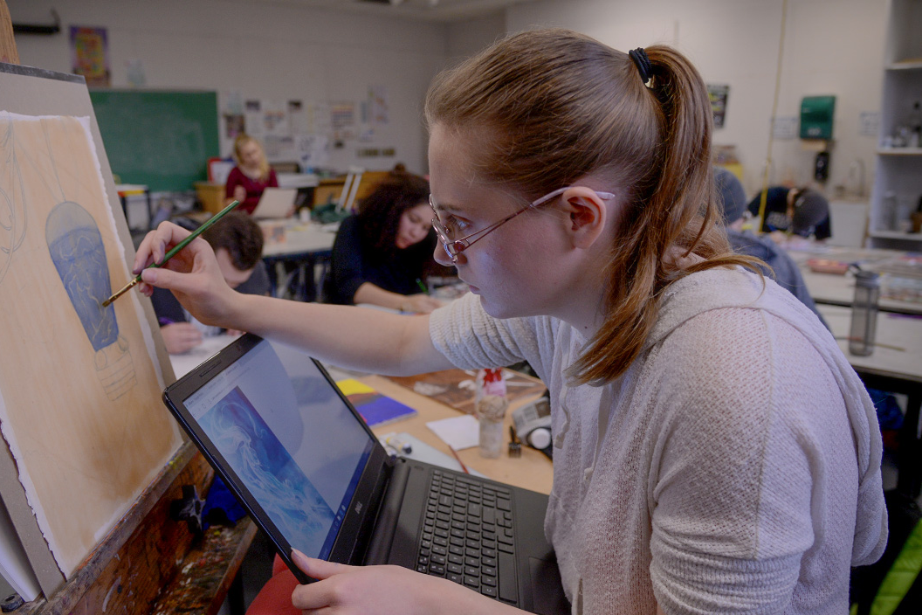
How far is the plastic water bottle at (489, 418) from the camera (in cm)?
121.7
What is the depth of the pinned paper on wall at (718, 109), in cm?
530.5
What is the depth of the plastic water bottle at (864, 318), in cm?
193.2
